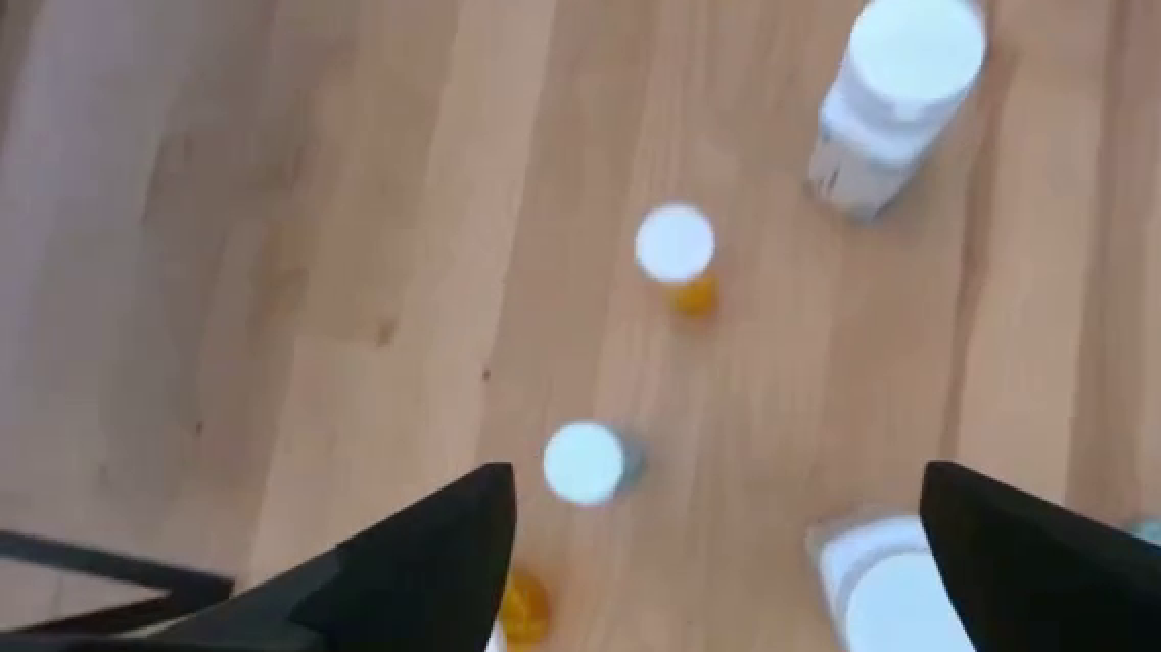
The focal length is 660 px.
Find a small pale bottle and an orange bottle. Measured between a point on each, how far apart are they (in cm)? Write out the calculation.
Small pale bottle: at (587, 460), depth ≈ 21.1 cm
Orange bottle: at (685, 258), depth ≈ 21.6 cm
Gap in the image plane ≈ 7.2 cm
Depth gap = 21.6 − 21.1 = 0.5 cm
Total distance = √(gap in the image plane² + depth gap²) = √(7.2² + 0.5²) = 7.2 cm
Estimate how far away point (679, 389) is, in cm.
27.1
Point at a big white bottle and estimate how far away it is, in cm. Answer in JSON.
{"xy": [896, 618], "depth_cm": 17.3}
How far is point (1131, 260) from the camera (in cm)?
25.4
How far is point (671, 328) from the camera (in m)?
0.274
